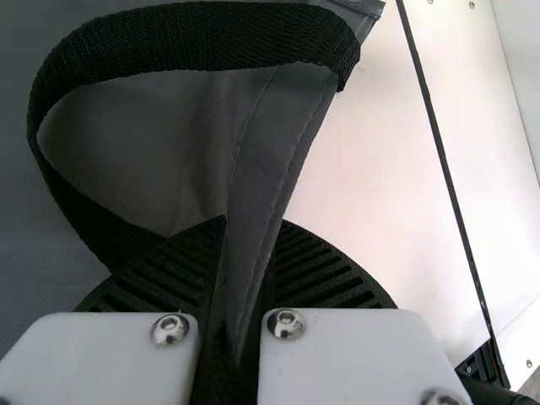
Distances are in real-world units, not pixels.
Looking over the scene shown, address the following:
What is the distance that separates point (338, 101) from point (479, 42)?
1.372 ft

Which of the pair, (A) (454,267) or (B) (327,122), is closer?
(B) (327,122)

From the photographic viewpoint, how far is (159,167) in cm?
22.5

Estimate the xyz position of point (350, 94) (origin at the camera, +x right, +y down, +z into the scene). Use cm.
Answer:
(10.8, -13.9, 44.1)

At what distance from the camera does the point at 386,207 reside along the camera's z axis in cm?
44.6

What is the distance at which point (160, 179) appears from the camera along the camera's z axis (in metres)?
0.23

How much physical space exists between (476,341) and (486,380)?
66 mm

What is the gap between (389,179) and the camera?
0.46 meters

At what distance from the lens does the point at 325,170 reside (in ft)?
1.32

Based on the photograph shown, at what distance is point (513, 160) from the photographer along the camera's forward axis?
2.103 ft

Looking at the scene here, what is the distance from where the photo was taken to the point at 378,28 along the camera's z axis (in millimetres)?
488

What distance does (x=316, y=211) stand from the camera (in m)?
0.39

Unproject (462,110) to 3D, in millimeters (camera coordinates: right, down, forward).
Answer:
(338, -151, 572)

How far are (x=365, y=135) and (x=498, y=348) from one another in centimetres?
43.2

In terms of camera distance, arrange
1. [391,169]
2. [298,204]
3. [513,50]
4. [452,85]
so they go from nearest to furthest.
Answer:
1. [298,204]
2. [391,169]
3. [452,85]
4. [513,50]

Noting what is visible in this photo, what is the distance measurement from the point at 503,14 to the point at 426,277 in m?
0.58

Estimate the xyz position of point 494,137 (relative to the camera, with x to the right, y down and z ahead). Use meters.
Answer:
(0.426, -0.114, 0.617)

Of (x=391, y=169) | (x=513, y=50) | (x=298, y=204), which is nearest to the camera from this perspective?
(x=298, y=204)

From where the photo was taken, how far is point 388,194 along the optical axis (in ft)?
1.48

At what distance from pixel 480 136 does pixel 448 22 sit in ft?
0.70

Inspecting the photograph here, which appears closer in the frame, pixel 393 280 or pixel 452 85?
pixel 393 280

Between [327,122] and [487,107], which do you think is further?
[487,107]

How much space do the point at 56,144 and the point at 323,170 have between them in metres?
0.28
